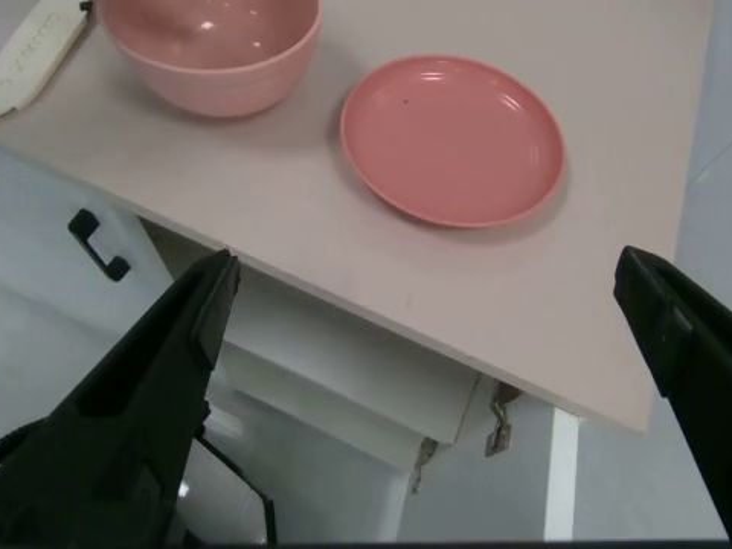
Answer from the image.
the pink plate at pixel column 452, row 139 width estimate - 16.4 centimetres
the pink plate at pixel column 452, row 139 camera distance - 38.7 centimetres
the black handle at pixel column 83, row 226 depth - 44.5 centimetres
